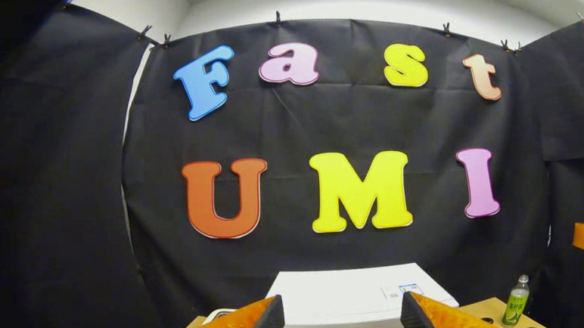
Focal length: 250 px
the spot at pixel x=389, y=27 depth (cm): 85.2
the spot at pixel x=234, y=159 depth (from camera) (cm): 80.5
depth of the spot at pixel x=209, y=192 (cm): 78.0
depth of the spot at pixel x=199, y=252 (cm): 73.8
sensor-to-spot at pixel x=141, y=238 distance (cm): 73.7
